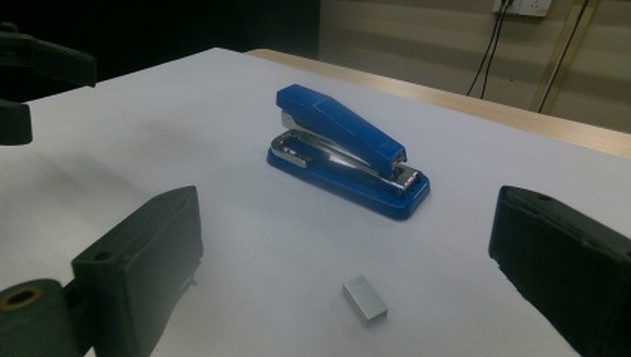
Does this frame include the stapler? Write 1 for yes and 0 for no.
1
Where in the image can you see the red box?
Not in this picture.
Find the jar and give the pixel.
Jar not found.
